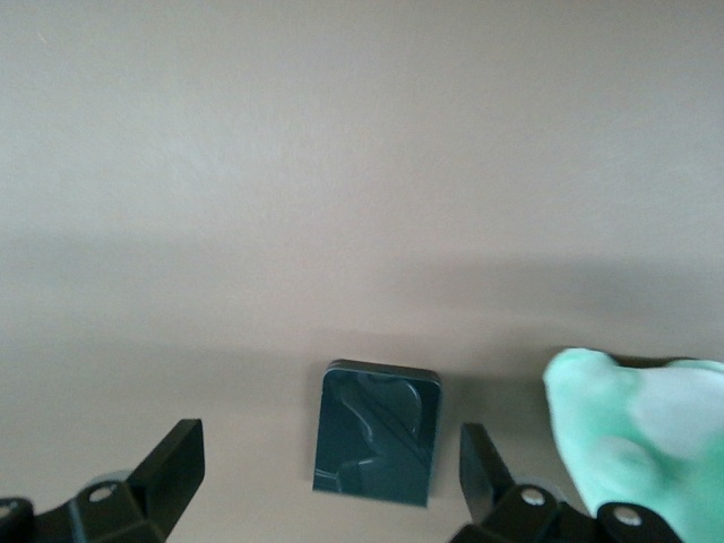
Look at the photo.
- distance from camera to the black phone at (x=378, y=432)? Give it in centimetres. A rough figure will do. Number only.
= 26
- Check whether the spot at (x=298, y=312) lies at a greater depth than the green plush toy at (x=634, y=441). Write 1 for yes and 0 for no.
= 1
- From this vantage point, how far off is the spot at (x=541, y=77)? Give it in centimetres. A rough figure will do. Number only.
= 23
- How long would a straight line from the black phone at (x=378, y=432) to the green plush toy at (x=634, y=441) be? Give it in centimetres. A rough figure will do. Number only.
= 13
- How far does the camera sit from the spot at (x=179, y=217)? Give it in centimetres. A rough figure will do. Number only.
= 26
